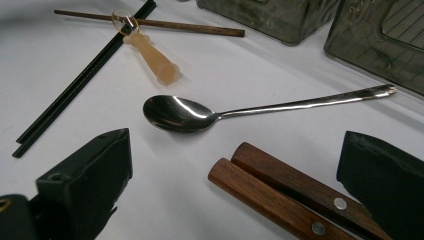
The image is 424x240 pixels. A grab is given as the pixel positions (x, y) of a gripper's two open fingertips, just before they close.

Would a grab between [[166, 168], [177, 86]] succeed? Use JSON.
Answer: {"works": true}

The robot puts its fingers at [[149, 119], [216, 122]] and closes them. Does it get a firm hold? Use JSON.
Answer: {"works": false, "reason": "slips"}

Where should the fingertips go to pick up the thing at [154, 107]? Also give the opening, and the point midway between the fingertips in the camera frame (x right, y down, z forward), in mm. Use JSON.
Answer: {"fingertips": [[176, 151], [186, 95]], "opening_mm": 50, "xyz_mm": [-21, 1, 156]}

